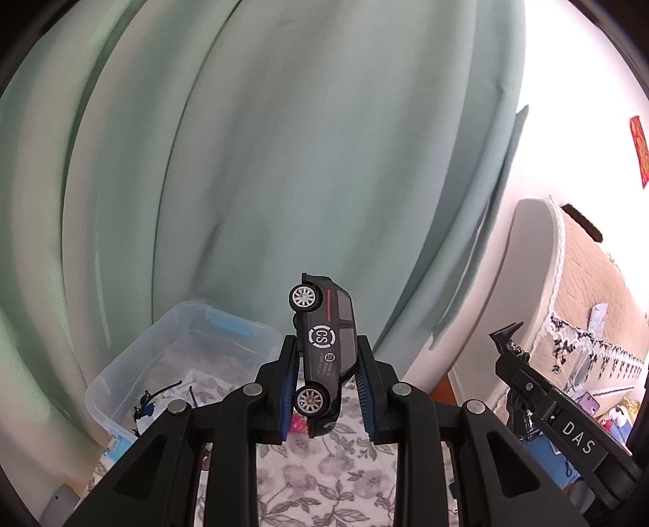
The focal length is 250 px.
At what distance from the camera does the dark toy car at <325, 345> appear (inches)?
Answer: 3.8 in
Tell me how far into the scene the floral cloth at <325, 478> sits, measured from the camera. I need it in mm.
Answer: 328 mm
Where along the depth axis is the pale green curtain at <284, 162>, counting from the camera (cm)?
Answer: 35.3 cm
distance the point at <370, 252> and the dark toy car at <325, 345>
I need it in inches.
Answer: 13.3 in
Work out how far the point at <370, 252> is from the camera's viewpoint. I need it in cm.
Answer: 41.7 cm
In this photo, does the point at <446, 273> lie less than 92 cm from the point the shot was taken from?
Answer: Yes
